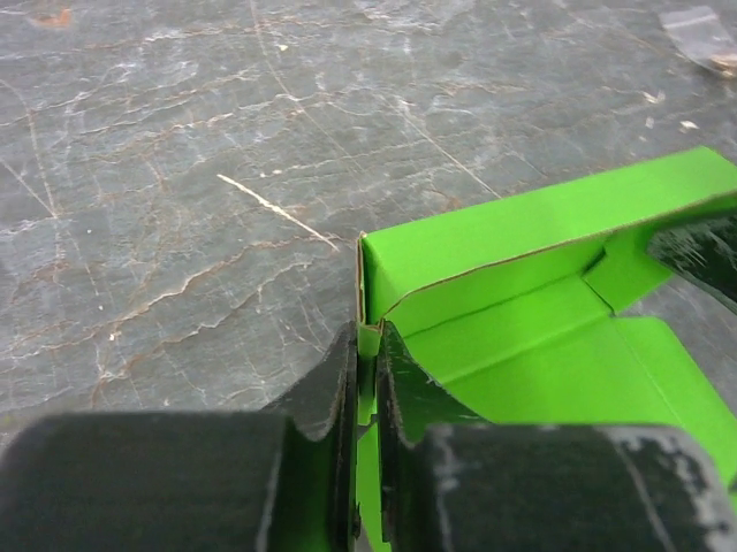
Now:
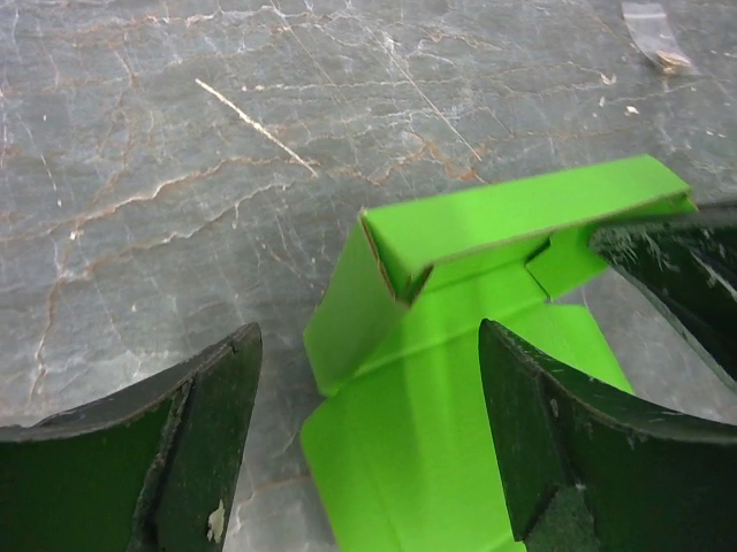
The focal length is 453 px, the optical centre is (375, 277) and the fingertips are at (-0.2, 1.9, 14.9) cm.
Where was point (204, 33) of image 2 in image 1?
[224, 131]
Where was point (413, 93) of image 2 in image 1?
[433, 151]
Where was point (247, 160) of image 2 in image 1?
[267, 244]
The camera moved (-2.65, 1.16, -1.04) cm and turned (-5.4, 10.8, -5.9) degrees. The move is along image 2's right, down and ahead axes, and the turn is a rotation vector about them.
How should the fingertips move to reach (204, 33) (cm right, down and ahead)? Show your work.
Match in image 1: (224, 131)
Lens distortion: small
With the camera's turn undone = (224, 131) rotated by (5.4, -10.8, 5.9) degrees = (134, 46)
Shift in x = 134 - 204 = -70 px
Pixels from centre = 134 - 375 = -241 px
Depth = (focal length × move right - pixels from centre × move ahead) / shift = (453 × (-2.65) - (-241) × (-1.04)) / (-70) = (-1200.45 - 250.64) / (-70) = -1451.09 / (-70) = 20.7 cm
Right of the camera ≈ -7.9 cm
Down from the camera ≈ -11.3 cm
From the fingertips = (right, down, depth) - fingertips = (-7.9, -11.3, 20.7) - (-0.2, 1.9, 14.9) = (-7.7, -13.2, 5.8) cm
Would the fingertips close on that exact spot? no
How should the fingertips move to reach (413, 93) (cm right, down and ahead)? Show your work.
Match in image 1: (433, 151)
Lens distortion: small
With the camera's turn undone = (433, 151) rotated by (5.4, -10.8, 5.9) degrees = (363, 107)
Shift in x = 363 - 413 = -50 px
Pixels from centre = 363 - 375 = -12 px
Depth = (focal length × move right - pixels from centre × move ahead) / shift = (453 × (-2.65) - (-12) × (-1.04)) / (-50) = (-1200.45 - 12.48) / (-50) = -1212.93 / (-50) = 24.3 cm
Right of the camera = (x - centre x) × depth / focal length = (413 - 375) × 24.3 / 453 = 2.0 cm
Down from the camera = (y - centre y) × depth / focal length = (93 - 277) × 24.3 / 453 = -9.9 cm
From the fingertips = (right, down, depth) - fingertips = (2.0, -9.9, 24.3) - (-0.2, 1.9, 14.9) = (2.2, -11.8, 9.4) cm
Would the fingertips close on that exact spot? no
